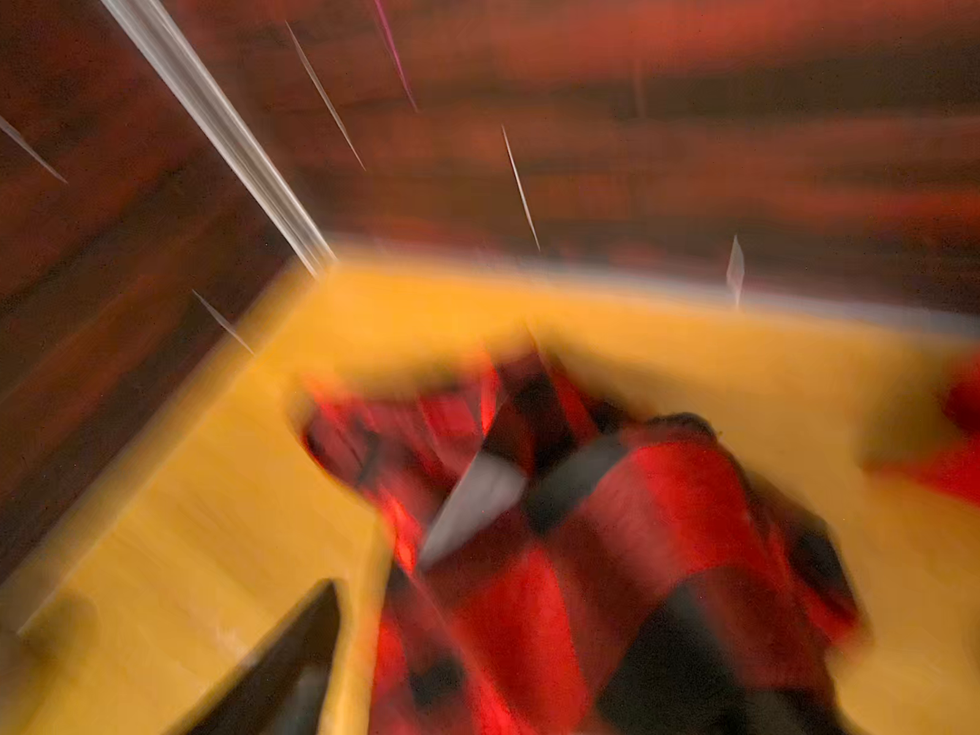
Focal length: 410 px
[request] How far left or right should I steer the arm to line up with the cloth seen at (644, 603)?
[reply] 27 millimetres to the right, more or less.
